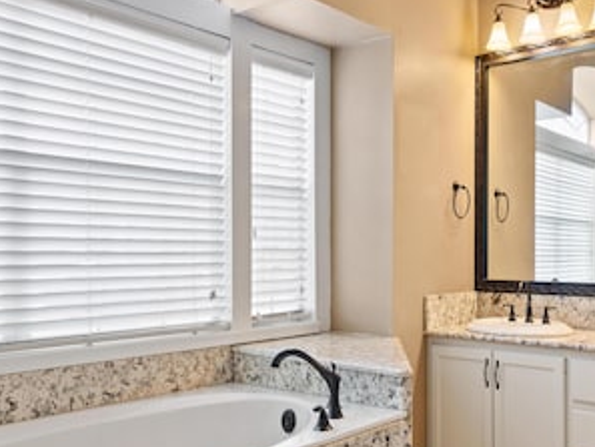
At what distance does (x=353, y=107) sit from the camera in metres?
3.20

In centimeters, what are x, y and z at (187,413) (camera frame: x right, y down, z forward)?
(-40, 72, 245)

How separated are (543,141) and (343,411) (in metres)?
2.01

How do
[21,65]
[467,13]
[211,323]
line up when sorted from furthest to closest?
[467,13] > [211,323] > [21,65]

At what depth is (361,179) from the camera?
3.15 m

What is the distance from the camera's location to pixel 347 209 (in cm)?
321

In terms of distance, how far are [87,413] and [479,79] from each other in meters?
2.64

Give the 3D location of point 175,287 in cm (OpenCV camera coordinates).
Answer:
(-48, 27, 269)

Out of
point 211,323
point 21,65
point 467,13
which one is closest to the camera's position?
point 21,65

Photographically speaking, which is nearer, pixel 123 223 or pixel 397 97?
pixel 123 223

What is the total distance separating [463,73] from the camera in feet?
11.5

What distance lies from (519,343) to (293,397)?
3.70 ft

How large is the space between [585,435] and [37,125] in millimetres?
2509

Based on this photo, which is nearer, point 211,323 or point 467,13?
point 211,323

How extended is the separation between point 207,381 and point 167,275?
0.48 m

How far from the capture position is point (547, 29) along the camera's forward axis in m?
3.25

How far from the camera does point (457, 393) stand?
3.08 metres

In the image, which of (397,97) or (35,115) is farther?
(397,97)

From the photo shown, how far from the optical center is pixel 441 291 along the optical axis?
3.32 meters

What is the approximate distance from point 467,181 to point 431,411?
1296 millimetres

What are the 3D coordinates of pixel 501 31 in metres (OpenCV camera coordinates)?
(1.16, -1.09, 3.39)

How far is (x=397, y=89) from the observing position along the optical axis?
3077 millimetres

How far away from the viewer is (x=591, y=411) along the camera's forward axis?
8.41 ft
